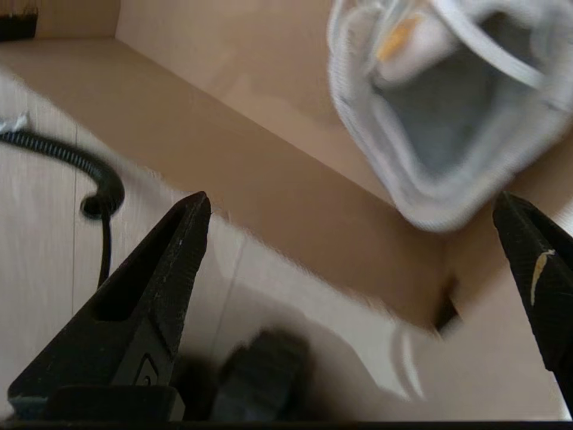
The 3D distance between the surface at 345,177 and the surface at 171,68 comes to 16.6 cm.
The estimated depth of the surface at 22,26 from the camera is 26.6 cm.
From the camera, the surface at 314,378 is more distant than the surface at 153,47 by 10.9 cm.
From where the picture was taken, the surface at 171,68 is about 31.9 cm away.
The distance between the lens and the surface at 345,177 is 29.6 cm.
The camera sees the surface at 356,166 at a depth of 29.4 cm.
